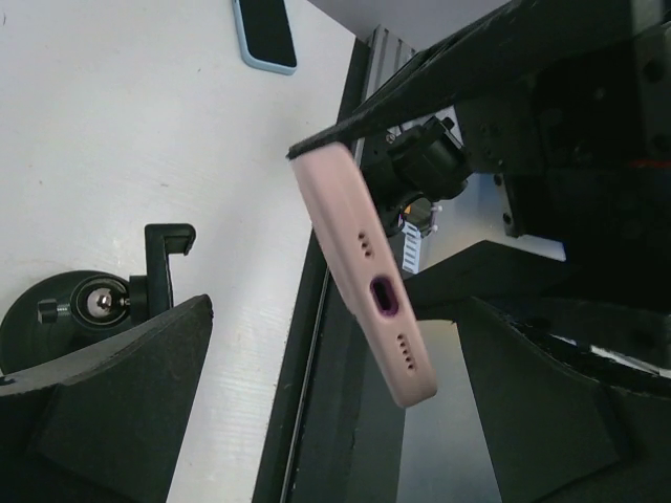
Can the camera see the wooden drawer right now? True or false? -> False
Find the tabletop. Give the pixel, then the depth in inches. Write "N/A" for anything that's not in the picture. -> <125, 136>, 15.8 inches
Let me know the depth of pixel <267, 339>. Tell me briefly. -> About 16.7 inches from the camera.
Is a phone stand in the frame? True or false? -> True
